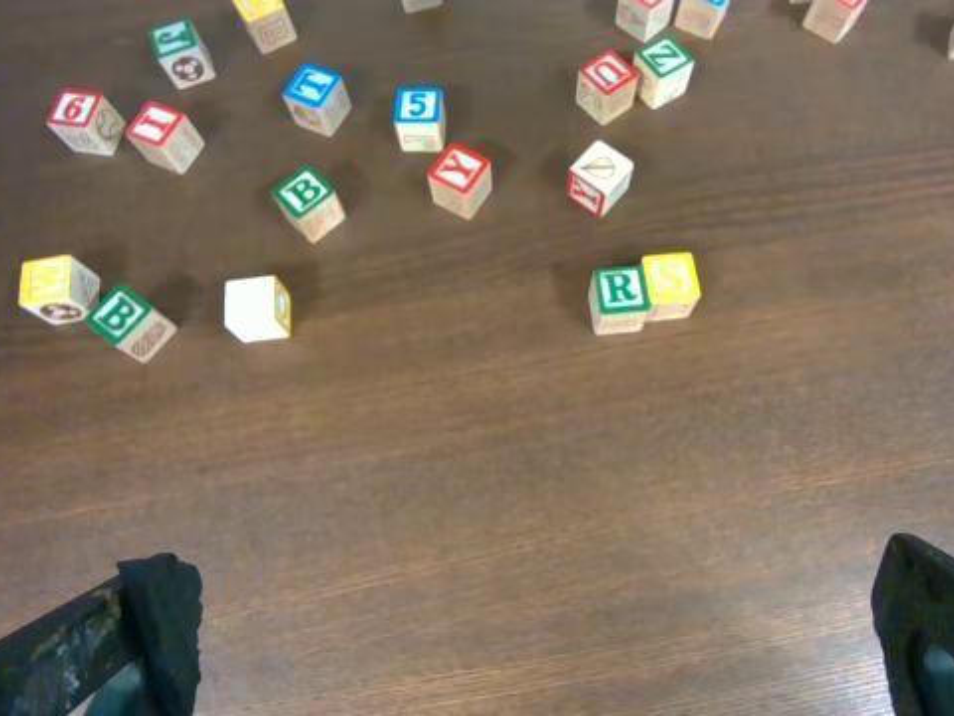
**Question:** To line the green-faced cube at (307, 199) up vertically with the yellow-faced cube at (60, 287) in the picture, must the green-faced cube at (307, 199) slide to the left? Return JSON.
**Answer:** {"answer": "yes"}

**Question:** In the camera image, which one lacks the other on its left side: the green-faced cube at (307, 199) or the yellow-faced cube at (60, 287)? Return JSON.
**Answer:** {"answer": "the yellow-faced cube"}

